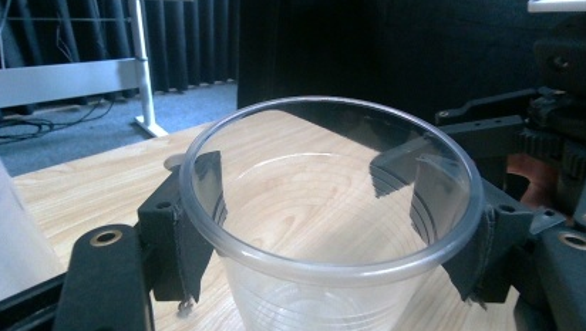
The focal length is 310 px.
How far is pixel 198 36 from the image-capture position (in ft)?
7.33

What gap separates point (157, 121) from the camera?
182.4 cm

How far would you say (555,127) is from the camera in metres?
0.15

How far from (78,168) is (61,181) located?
0.03 meters

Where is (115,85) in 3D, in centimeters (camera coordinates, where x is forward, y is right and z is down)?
(152.2, -88.3, -39.7)

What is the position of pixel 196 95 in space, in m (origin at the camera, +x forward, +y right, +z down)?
(2.284, -0.713, -0.518)

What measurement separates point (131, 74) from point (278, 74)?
0.75 m

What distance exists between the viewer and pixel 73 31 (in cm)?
157.2

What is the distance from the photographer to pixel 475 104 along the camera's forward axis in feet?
0.61

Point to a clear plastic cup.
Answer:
(330, 208)

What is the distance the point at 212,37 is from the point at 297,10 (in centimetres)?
122.8

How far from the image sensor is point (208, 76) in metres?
2.46

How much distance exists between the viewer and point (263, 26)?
4.569 feet

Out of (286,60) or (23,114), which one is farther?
(23,114)

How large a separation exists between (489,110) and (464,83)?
3.334 feet

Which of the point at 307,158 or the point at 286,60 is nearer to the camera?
the point at 307,158

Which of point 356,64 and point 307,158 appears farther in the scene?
point 356,64

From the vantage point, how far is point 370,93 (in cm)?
124.6
